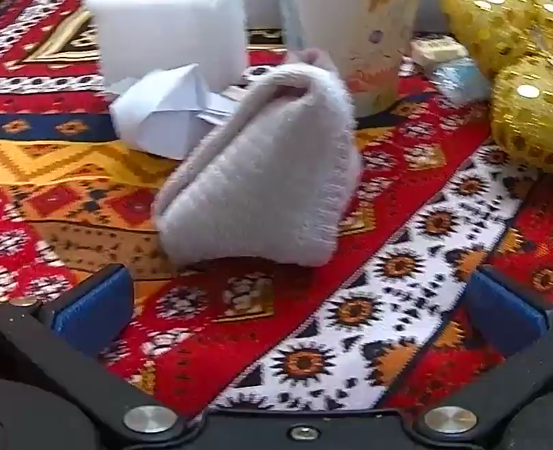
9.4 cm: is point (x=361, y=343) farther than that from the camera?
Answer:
Yes.
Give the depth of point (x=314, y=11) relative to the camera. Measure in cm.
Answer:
It's roughly 19.9 cm from the lens.
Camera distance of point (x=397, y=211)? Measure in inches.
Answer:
It's about 7.2 in away.
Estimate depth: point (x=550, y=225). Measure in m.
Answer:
Around 0.173 m.
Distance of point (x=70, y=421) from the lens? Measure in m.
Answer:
Roughly 0.061 m from the viewpoint.
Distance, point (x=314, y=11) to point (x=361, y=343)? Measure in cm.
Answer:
I get 13.5 cm.
